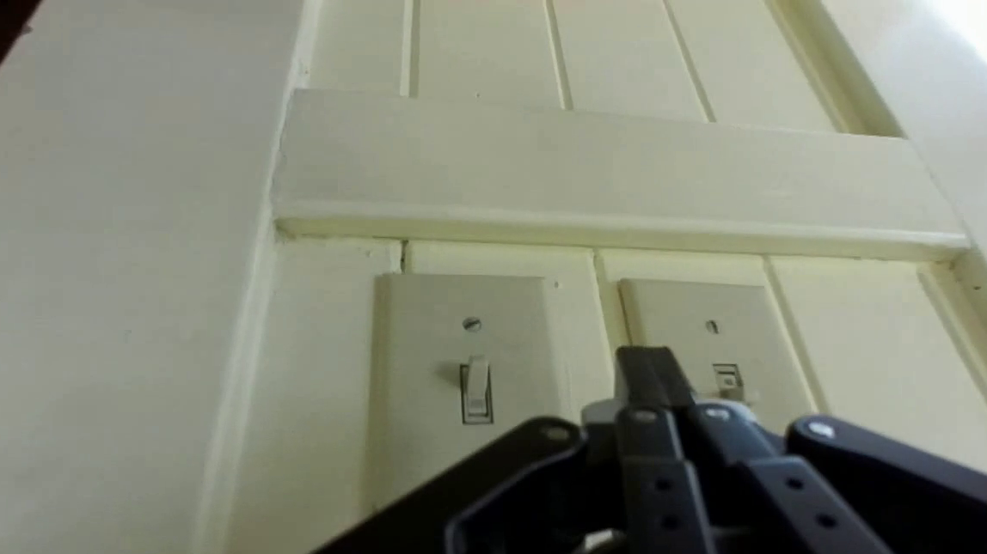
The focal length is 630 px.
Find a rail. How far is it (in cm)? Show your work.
Pixel: (600, 177)
Edge pixels: (280, 162), (935, 188)
Apparent span = sqrt((935 - 280)**2 + (188 - 162)**2) = 656 px
Actual span ~ 30.7 cm
Distance = focal length * actual span / apparent span = 630 * 30.7 / 656 = 29.5 cm
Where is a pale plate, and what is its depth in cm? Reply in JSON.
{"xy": [513, 343], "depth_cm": 23.4}
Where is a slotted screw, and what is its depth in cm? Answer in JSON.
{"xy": [471, 325], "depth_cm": 23.6}
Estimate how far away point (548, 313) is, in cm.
24.7
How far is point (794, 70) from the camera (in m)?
0.39
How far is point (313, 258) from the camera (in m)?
0.24
